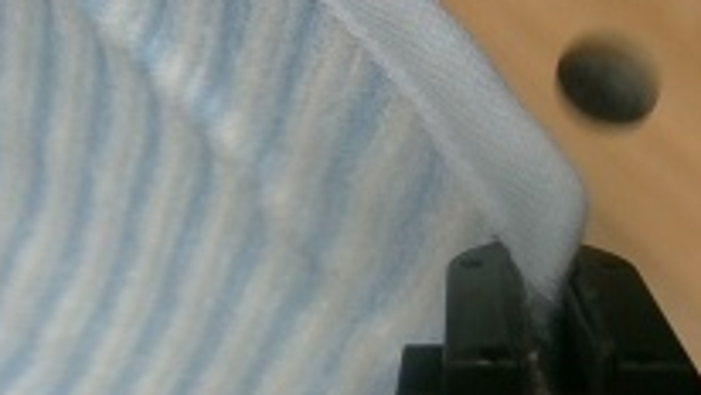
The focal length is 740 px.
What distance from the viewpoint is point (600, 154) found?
32.4 cm

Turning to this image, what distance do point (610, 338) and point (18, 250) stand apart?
0.858 ft

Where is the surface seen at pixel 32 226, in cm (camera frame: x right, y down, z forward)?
(-11.5, 1.2, 29.2)

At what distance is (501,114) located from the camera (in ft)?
0.388

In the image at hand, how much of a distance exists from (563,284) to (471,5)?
0.892 feet

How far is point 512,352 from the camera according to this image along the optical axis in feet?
0.261

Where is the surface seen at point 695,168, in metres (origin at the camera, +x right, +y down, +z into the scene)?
(0.157, -0.014, 0.322)

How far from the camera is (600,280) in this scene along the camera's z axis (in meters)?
0.094

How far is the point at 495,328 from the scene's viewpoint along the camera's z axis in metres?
0.085

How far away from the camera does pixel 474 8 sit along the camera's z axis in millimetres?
352

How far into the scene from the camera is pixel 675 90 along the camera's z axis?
1.102 ft

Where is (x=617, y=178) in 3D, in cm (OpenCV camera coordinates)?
(11.9, -0.9, 32.0)

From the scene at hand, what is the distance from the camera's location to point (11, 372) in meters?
0.287

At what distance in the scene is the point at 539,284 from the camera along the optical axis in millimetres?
105

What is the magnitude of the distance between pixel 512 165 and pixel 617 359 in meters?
0.046
